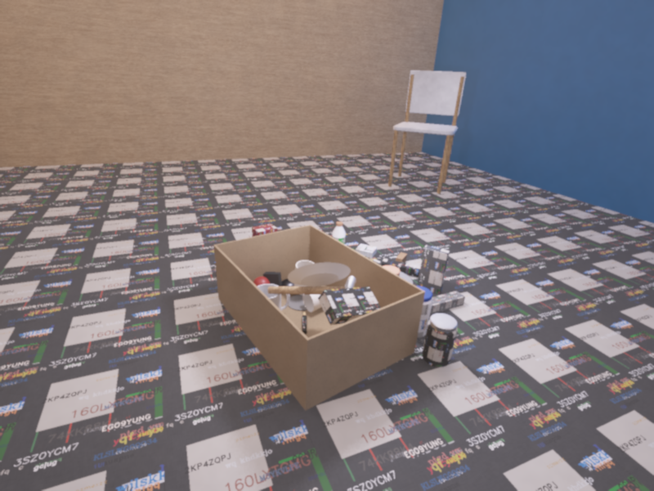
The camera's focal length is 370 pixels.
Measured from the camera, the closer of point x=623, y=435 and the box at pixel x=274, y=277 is point x=623, y=435.
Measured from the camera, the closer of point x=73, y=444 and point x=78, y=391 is point x=73, y=444.
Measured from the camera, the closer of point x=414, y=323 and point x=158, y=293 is point x=414, y=323.
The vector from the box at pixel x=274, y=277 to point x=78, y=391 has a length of 26 inches.
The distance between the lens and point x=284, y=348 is 37 inches.
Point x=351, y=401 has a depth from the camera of 38 inches.
